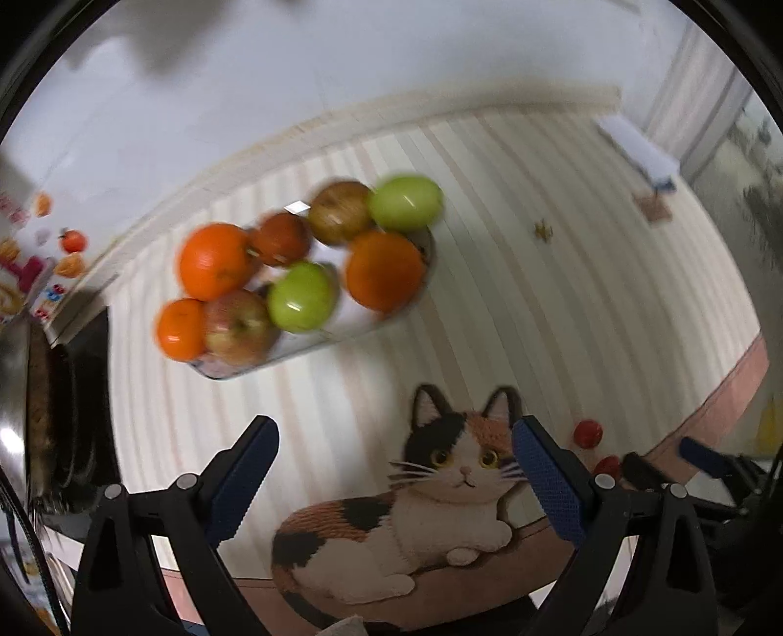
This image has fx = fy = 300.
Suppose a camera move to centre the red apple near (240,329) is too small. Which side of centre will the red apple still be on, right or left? left
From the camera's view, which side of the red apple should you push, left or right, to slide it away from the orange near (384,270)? right
